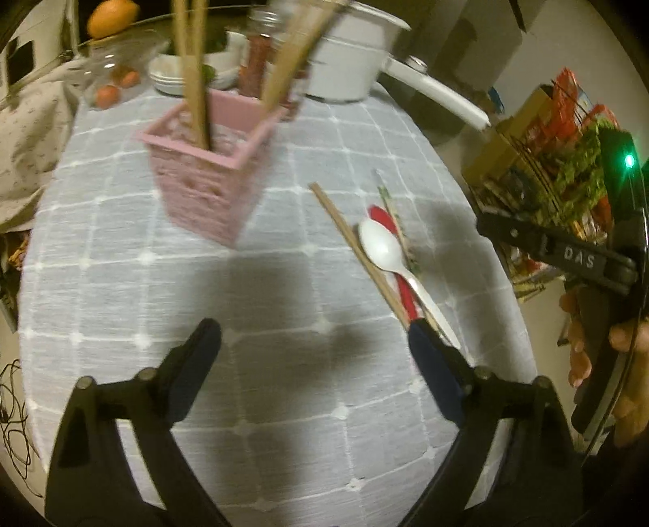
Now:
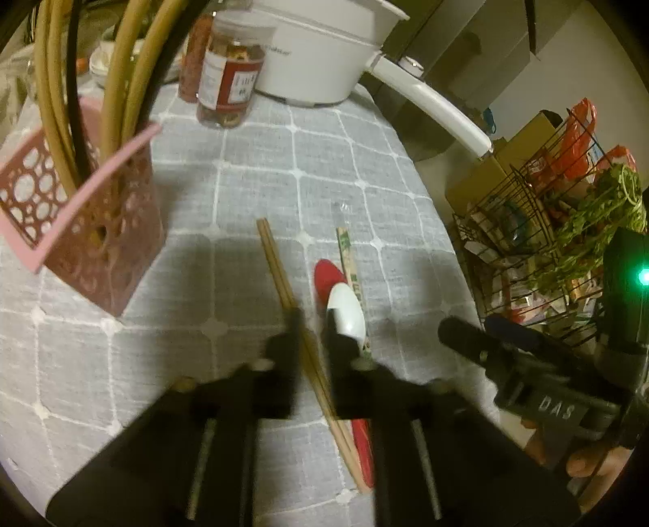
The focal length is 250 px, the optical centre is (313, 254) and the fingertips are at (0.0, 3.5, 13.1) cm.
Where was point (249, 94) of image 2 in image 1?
[300, 96]
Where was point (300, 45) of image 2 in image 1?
[331, 56]
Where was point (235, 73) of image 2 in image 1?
[292, 79]
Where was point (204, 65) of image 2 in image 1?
[265, 74]
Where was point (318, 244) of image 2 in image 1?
[369, 196]
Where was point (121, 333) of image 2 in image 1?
[237, 257]
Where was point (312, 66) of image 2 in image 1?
[342, 72]
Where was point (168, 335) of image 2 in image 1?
[277, 256]
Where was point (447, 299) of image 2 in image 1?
[468, 237]
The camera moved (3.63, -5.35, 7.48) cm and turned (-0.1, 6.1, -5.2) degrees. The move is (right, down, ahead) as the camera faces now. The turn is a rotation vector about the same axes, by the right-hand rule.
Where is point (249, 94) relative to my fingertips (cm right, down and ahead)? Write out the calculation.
In image 1: (300, 96)
Lens distortion: too large to triangulate
Depth ≈ 19.8 cm
Right of the camera ≈ -6.1 cm
Down from the camera ≈ -15.4 cm
From the fingertips = (right, down, depth) − fingertips = (-6.1, -15.4, 19.8) − (0.0, 3.5, 13.1) = (-6.1, -18.9, 6.7) cm
Is that point where the fingertips would close? no
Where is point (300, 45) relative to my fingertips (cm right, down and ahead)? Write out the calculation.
In image 1: (331, 56)
Lens distortion: too large to triangulate
Depth ≈ 19.3 cm
Right of the camera ≈ -1.4 cm
Down from the camera ≈ -21.9 cm
From the fingertips = (right, down, depth) − fingertips = (-1.4, -21.9, 19.3) − (0.0, 3.5, 13.1) = (-1.4, -25.4, 6.2) cm
Is that point where the fingertips would close? no
